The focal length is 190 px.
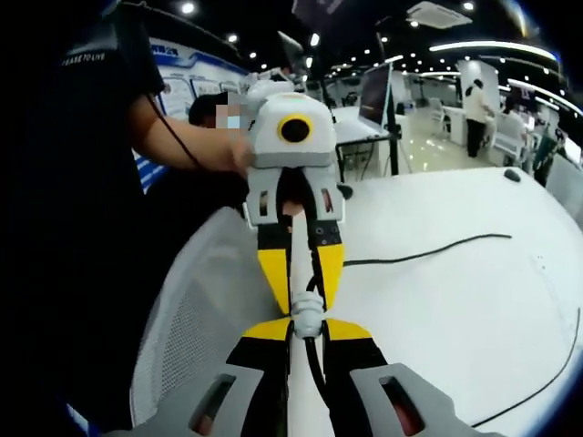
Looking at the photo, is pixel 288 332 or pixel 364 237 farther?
pixel 364 237

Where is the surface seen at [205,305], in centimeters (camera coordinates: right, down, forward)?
(-13.4, 11.2, 23.4)

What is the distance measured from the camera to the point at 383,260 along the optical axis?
1.095 ft

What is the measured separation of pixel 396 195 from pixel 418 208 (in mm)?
87

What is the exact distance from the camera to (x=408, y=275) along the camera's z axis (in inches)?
11.66

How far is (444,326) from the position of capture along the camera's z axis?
203 millimetres

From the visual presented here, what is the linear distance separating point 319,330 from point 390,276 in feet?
0.813

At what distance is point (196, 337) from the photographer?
19.6 cm

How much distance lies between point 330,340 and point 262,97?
180mm

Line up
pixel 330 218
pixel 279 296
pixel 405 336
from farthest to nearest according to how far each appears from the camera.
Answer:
pixel 405 336 > pixel 330 218 > pixel 279 296

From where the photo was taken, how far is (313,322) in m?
0.109

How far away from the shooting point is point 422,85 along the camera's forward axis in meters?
3.500

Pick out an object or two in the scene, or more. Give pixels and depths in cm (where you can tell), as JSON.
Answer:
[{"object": "gland", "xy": [309, 317], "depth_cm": 11.2}, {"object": "thin black cable", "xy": [316, 369]}]

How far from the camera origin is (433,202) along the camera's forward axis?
1.419 feet

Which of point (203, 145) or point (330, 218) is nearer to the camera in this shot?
point (330, 218)

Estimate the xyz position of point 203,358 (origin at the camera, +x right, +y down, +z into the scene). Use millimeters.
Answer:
(-126, 171, 185)

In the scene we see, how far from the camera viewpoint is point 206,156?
0.261 m

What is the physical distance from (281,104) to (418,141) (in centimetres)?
401.1
